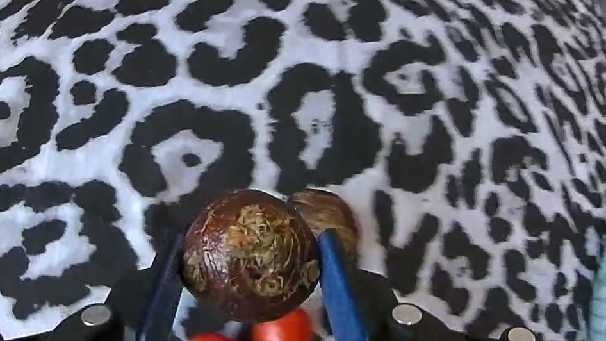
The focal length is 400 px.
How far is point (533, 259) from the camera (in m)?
0.208
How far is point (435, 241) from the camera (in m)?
0.205
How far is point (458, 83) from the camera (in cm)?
24.1
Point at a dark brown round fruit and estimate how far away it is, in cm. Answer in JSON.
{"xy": [249, 252], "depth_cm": 10.5}
